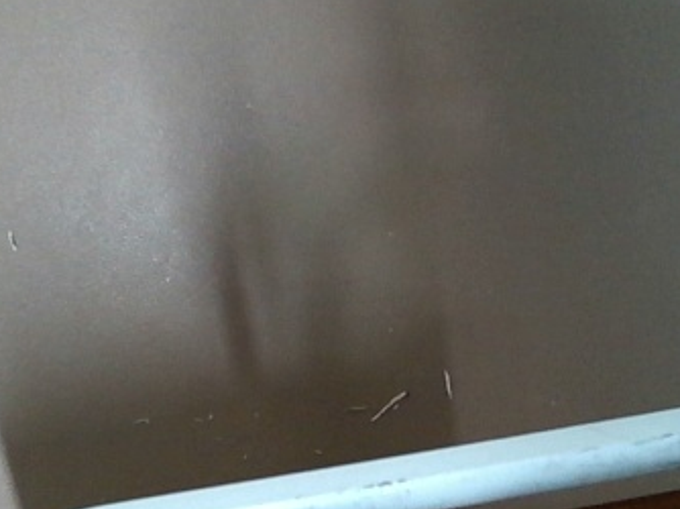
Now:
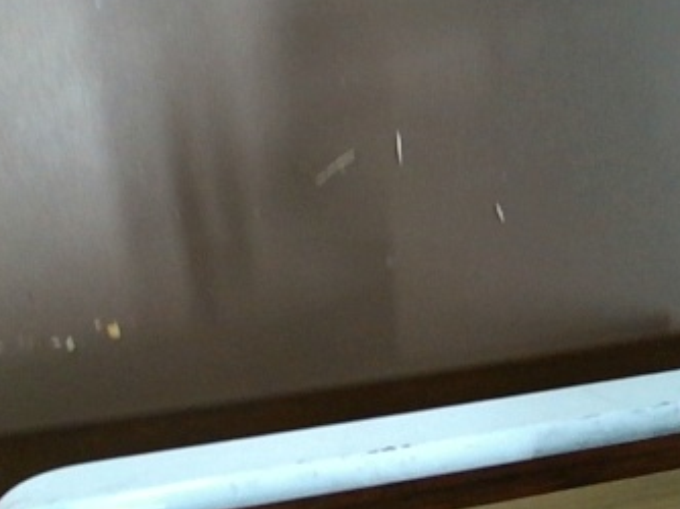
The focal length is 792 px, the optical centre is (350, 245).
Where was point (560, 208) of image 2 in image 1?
hidden
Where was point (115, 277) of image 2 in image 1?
out of view
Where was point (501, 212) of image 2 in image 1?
hidden
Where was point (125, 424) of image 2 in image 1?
out of view
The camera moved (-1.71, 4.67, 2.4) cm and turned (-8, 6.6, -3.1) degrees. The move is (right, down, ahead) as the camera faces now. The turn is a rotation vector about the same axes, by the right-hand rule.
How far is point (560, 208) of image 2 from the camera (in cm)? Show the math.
Same point in image 1: hidden, so can't triangulate
Depth ≈ 30.6 cm
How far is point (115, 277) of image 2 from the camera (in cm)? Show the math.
Same point in image 1: out of view, so can't triangulate
Depth ≈ 28.6 cm
